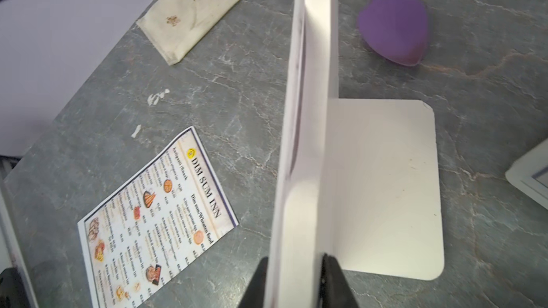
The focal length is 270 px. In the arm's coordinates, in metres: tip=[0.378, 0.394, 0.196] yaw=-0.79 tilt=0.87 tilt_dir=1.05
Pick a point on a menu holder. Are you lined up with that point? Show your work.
Menu holder: at (316, 34)
Going straight down, the gripper lands at: (352, 249)
Gap right in the picture ≈ 0.018 m (measured in the arm's xy plane; from this camera angle, the point appears left of the landing spot)
Gap up in the picture ≈ 0.065 m
Picture right, in the arm's axes = (cos(yaw), sin(yaw)) = (cos(-0.79), sin(-0.79)) = (0.704, -0.710)
Picture up, in the arm's axes = (-sin(yaw), cos(yaw)) = (0.710, 0.704)
Move = gap right × picture right + gap up × picture up = 0.018 × (0.704, -0.710) + 0.065 × (0.710, 0.704) = (0.059, 0.033) m
Target = tip + move = (0.378, 0.394) + (0.059, 0.033) = (0.437, 0.427) m
Distance to move = √(0.059² + 0.033²) = 0.068 m
Lined up (within 0.02 m)? 0.068 ≥ 0.02, so no
